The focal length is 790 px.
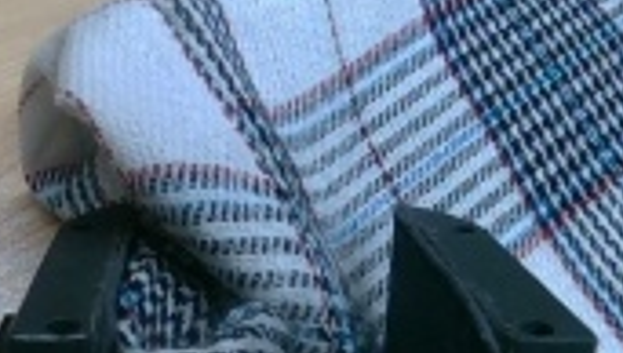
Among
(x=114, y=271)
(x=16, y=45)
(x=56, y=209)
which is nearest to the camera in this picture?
(x=114, y=271)

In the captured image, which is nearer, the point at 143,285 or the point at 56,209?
the point at 143,285

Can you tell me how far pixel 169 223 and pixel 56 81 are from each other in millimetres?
20

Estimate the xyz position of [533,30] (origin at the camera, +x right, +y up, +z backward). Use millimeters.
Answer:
(35, 23, -136)

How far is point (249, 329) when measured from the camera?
0.078 m

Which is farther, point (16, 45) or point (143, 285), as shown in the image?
point (16, 45)

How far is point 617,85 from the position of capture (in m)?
0.137

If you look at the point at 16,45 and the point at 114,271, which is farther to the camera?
the point at 16,45

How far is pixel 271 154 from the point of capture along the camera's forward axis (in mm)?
87

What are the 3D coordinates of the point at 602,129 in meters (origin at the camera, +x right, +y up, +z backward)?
(0.045, 0.007, -0.132)

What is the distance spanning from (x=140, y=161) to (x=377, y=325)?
0.034 m

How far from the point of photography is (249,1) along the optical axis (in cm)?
9.7

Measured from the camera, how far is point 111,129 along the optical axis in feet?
0.265

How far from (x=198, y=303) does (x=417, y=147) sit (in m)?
0.038

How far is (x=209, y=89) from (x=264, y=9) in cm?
1.7

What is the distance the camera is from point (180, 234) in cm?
8.1

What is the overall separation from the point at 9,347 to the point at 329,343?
32 mm

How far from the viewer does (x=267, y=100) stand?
0.306 feet

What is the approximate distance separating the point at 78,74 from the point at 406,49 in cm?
4.7

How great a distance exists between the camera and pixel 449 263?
81 millimetres

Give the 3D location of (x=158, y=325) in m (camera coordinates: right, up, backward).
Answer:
(-0.016, -0.015, -0.079)

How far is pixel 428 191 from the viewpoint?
4.07 inches

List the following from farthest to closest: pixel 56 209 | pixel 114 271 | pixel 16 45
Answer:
pixel 16 45 → pixel 56 209 → pixel 114 271
